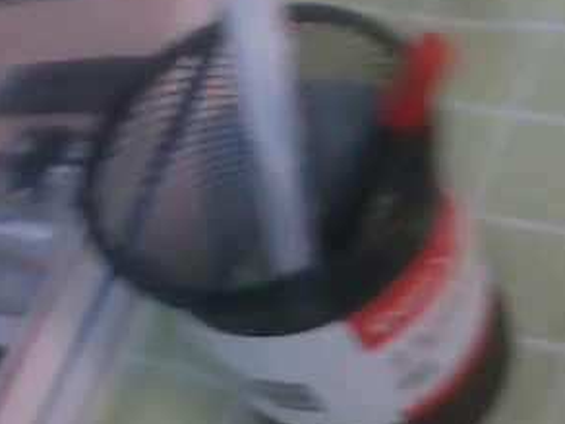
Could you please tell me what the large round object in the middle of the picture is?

It is a black mesh cup with a red and white label around its side.

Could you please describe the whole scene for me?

A black mesh holder with a red and white label is seen from above at an angle, on a greenish surface marked with pale lines. Inside it are a dark item with a red tip and a long, pale item that sticks up past the rim. The image is blurry, and some indistinct grey and dark shapes appear along the left side.

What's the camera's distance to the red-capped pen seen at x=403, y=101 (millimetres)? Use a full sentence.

The distance between the lens and the red-capped pen seen at x=403, y=101 is 256 millimetres.

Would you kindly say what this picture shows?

This is a blurry close-up of a black mesh holder with a few long items in it, including one with a red end.

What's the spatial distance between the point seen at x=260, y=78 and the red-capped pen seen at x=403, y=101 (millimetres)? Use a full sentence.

The real-world distance between the point seen at x=260, y=78 and the red-capped pen seen at x=403, y=101 is approximately 51 millimetres.

